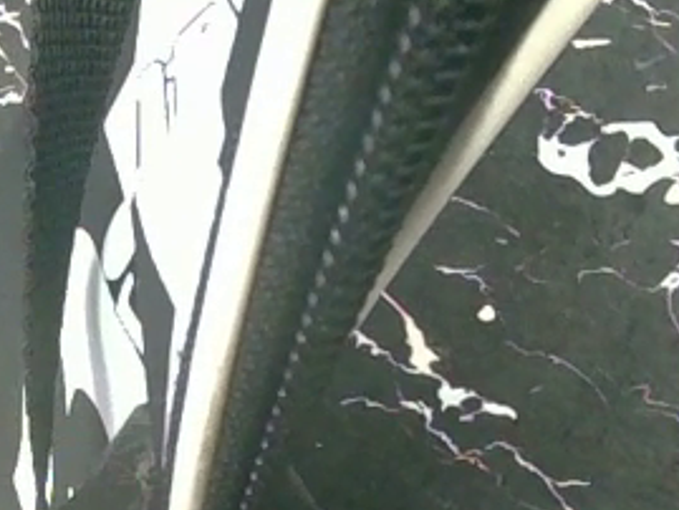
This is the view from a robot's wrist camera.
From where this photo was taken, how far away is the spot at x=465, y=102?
0.07 meters

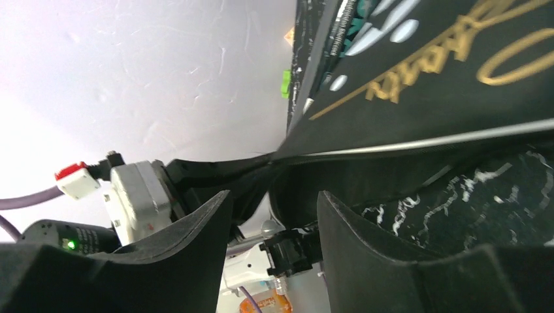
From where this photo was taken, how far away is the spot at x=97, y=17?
0.50 meters

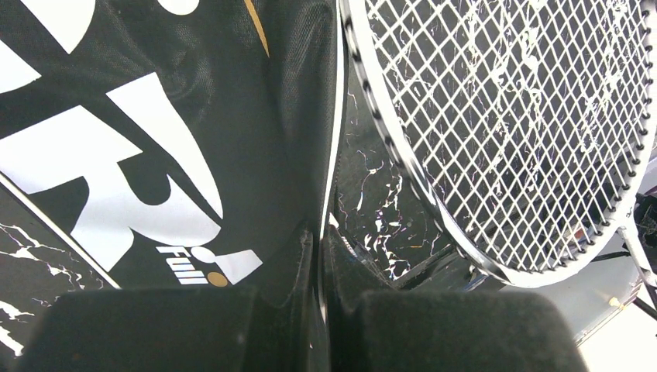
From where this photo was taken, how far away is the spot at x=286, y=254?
0.10 meters

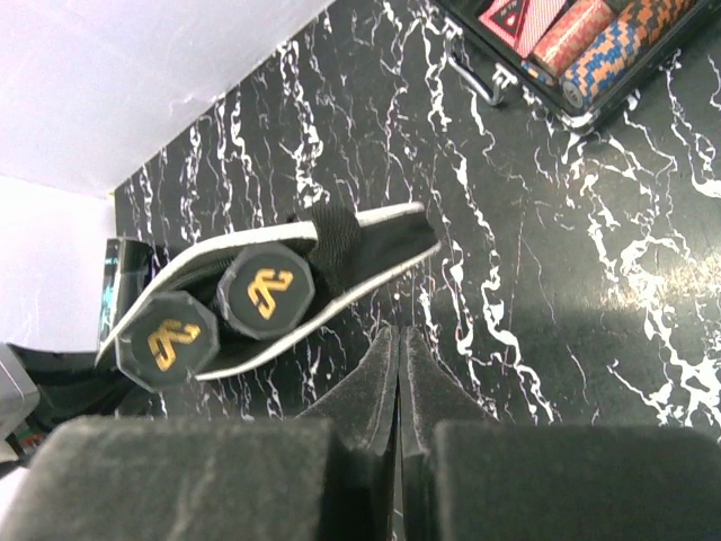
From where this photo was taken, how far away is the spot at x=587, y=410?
0.41 meters

